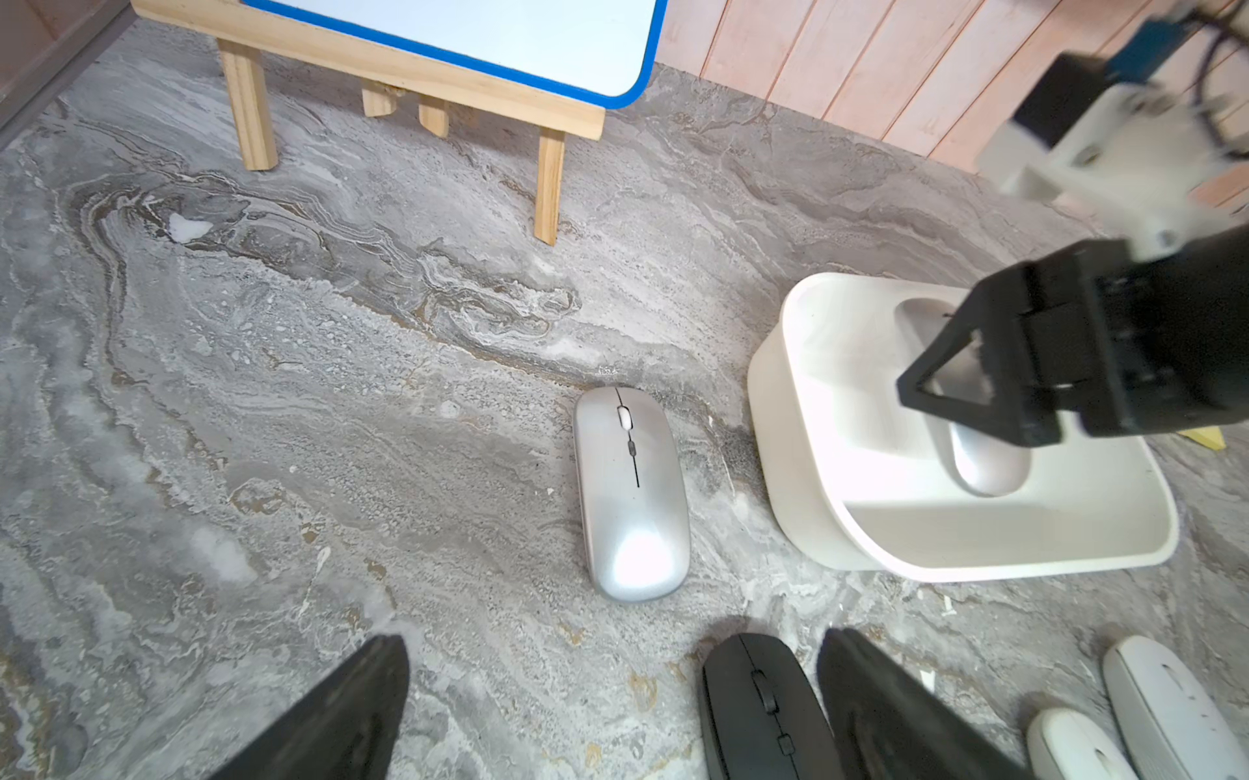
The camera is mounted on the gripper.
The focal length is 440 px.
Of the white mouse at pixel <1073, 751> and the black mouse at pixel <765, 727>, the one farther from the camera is the white mouse.
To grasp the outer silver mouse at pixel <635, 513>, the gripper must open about 0.05 meters.
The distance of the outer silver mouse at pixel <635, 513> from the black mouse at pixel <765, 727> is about 0.10 meters.
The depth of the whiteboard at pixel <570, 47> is 0.22 meters.
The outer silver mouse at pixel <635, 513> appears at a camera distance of 0.22 meters.
